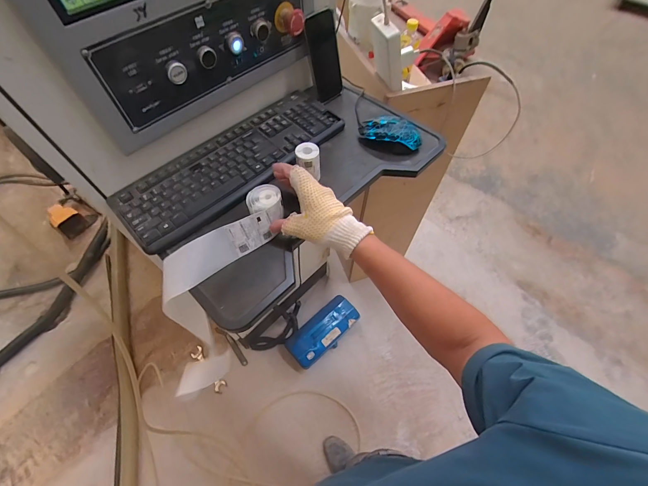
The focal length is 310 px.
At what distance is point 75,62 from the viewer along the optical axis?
1.223ft

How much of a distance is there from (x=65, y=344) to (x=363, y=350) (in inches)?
55.79

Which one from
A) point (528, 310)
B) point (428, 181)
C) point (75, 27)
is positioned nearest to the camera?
point (75, 27)

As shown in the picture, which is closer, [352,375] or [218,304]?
[218,304]

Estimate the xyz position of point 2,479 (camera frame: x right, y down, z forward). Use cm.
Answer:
(-127.4, 94.0, 122.7)

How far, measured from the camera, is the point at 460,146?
2.215 m

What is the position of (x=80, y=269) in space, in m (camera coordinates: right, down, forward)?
(-1.263, 0.136, 1.608)

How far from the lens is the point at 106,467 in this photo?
124.2 centimetres

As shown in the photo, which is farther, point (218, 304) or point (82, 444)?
point (82, 444)

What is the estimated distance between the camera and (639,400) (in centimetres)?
132.7

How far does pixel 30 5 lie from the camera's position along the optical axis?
1.048 feet

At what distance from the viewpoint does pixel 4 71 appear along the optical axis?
1.145 ft

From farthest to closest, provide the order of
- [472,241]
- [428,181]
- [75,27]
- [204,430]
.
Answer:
[472,241] → [204,430] → [428,181] → [75,27]

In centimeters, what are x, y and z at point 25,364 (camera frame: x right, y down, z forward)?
(-138.5, 56.3, 143.6)

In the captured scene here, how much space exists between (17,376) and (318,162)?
181.0cm

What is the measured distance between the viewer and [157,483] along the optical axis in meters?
1.208

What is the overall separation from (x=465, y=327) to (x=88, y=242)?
191.7 cm

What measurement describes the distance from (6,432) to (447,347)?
188.1 cm

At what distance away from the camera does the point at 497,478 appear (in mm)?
225

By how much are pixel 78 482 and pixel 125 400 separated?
0.307 m

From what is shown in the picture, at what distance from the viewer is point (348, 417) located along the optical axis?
1328 mm

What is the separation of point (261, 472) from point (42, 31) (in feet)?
4.789

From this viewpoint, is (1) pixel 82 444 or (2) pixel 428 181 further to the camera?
(1) pixel 82 444
